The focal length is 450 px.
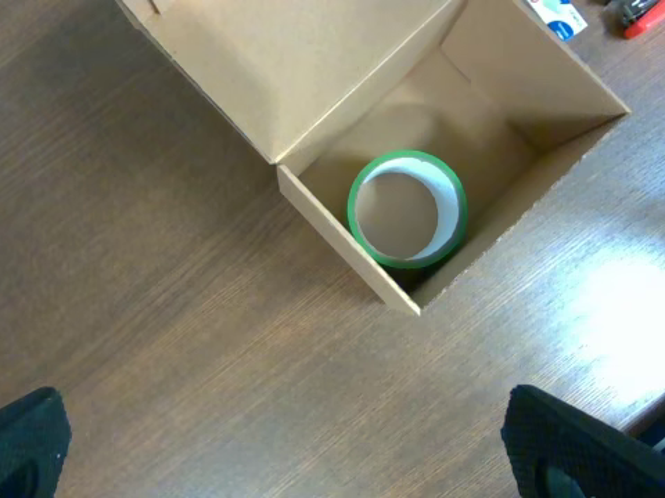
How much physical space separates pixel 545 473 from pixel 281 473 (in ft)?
1.103

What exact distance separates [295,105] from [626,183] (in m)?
0.303

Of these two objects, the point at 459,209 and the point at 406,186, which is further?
the point at 406,186

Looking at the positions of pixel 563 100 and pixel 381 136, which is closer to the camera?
pixel 563 100

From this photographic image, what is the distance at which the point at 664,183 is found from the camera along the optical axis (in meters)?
0.411

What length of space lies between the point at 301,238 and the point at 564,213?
22.7 centimetres

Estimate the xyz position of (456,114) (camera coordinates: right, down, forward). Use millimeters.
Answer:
(106, -118, 401)

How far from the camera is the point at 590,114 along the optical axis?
1.058 ft

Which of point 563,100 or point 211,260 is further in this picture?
point 211,260

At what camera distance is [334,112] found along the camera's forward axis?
0.997 feet

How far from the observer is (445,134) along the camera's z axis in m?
0.400

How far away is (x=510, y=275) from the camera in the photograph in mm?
398

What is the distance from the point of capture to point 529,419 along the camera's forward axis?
9.1cm

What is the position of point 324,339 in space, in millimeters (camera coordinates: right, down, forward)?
(-8, 77, 384)

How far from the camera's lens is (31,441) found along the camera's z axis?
77 mm

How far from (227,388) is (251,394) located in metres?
0.021

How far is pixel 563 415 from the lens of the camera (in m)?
0.081

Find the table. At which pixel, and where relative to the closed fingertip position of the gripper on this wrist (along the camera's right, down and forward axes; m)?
(624,289), offset (0.257, 0.001, 0.310)
